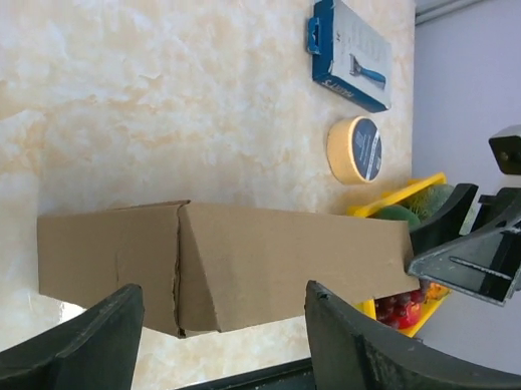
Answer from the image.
**Question:** Someone directly in front of the camera, looking back at it, wants to face the tape roll. Should they turn right or left?
[A] left
[B] right
**Answer:** A

**Question:** If the tape roll were slid sideways to the nearer side edge of the photo, which edge would it reach, right or left?
[A] right
[B] left
**Answer:** A

